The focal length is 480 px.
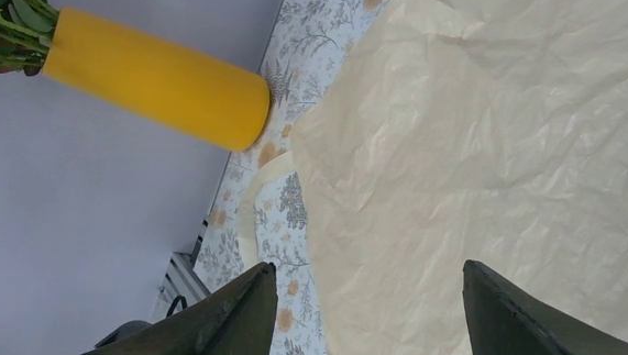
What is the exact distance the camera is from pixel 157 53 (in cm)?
63.5

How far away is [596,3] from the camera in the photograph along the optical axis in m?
0.334

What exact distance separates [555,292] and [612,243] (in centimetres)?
5.0

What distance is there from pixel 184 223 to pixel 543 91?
2.323 ft

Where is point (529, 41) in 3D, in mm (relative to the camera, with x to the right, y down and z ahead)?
(174, -110, 372)

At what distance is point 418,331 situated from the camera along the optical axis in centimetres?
39.1

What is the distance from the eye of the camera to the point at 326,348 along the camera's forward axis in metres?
0.487

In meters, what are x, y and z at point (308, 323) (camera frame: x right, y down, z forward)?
(-0.005, 0.162, 0.521)

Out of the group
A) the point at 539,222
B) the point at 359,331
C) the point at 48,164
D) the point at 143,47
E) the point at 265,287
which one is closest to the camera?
the point at 265,287

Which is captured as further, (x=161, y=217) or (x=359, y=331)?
(x=161, y=217)

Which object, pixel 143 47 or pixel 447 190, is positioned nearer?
pixel 447 190

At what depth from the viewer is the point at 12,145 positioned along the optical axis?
0.743 meters

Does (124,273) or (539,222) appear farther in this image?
(124,273)

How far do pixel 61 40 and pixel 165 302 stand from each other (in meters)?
0.482

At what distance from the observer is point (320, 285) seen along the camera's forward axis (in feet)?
1.686

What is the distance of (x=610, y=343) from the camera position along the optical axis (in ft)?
0.242

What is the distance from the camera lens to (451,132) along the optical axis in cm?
41.8

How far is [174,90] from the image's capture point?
0.643 metres

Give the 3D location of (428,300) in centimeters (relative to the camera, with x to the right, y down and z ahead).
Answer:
(9.7, 10.5, 39.1)

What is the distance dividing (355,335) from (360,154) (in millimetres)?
188

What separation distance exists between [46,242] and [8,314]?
0.132 metres

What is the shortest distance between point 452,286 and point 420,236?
0.190ft

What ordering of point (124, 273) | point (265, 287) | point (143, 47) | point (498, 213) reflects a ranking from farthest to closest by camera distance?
point (124, 273), point (143, 47), point (498, 213), point (265, 287)
